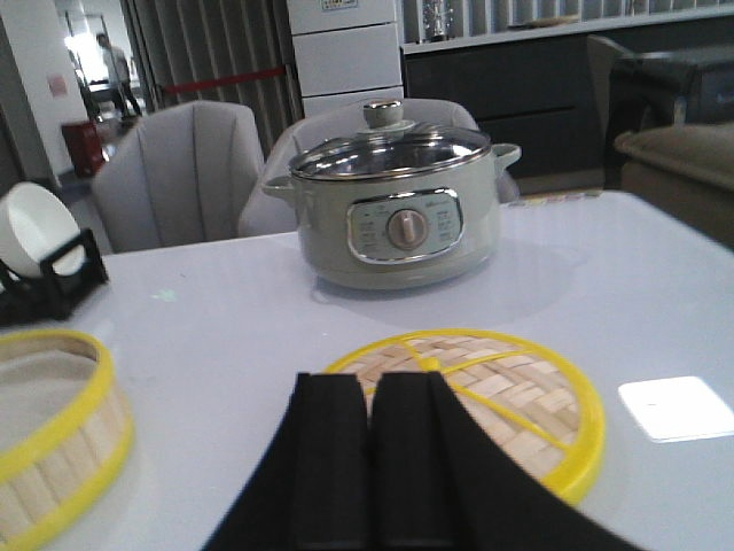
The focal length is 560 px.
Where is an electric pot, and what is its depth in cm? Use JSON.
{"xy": [396, 203], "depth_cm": 56.4}
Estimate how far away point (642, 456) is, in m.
0.363
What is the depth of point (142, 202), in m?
1.551
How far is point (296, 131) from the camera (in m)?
1.048
